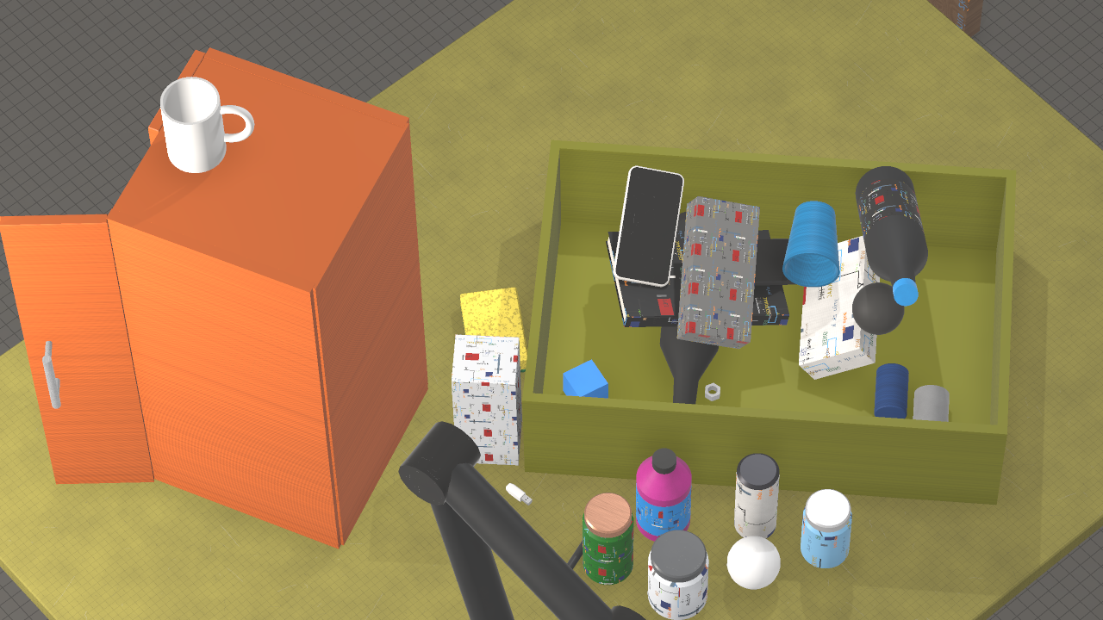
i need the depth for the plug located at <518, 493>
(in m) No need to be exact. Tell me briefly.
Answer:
It's about 5.2 metres away.
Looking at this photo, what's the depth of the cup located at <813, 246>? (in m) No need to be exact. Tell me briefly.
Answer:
The camera is 5.2 metres from the cup located at <813, 246>.
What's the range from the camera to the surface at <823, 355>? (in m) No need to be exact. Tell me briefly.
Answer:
The surface at <823, 355> sits about 5.3 metres away.
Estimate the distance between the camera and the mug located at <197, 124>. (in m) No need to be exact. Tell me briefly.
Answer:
4.7 metres, roughly.
